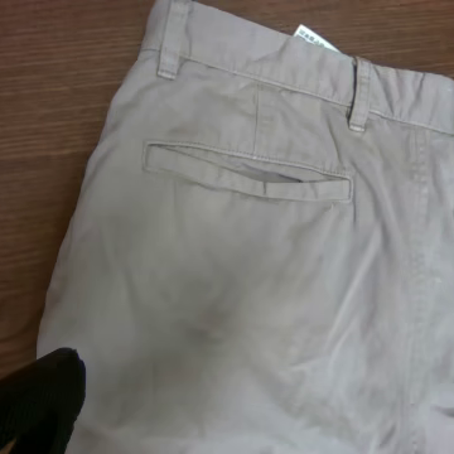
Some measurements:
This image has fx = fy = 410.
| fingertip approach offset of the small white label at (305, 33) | 261 millimeters |
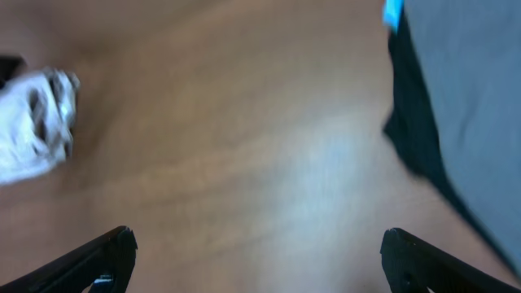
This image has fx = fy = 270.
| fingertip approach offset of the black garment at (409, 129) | 322 millimeters |
